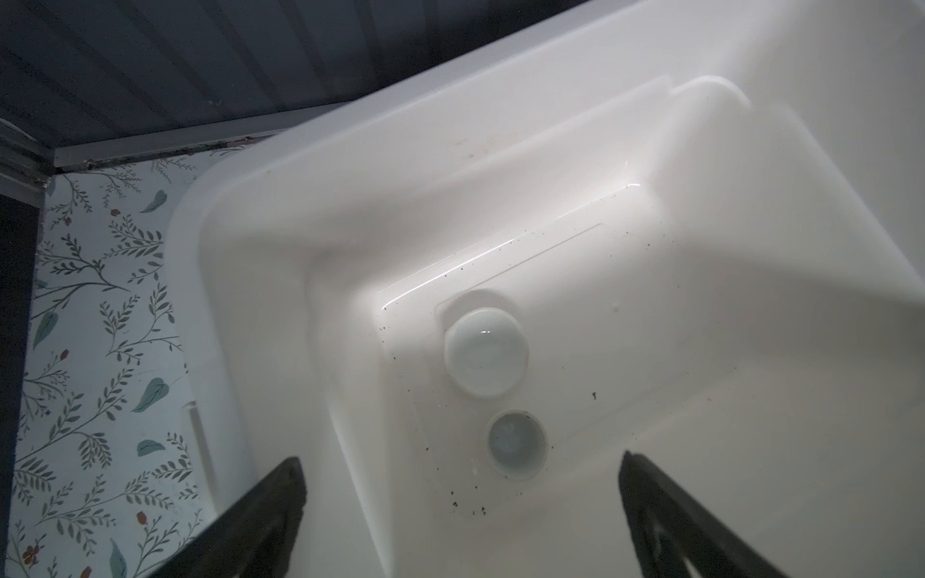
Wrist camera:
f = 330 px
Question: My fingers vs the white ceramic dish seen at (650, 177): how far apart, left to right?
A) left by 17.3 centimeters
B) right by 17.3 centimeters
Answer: B)

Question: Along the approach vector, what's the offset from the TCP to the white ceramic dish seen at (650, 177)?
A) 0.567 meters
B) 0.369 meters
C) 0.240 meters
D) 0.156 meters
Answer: C)

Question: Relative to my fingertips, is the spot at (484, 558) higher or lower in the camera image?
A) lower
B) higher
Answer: A)

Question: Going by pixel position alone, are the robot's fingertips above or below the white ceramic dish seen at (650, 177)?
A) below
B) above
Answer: A)

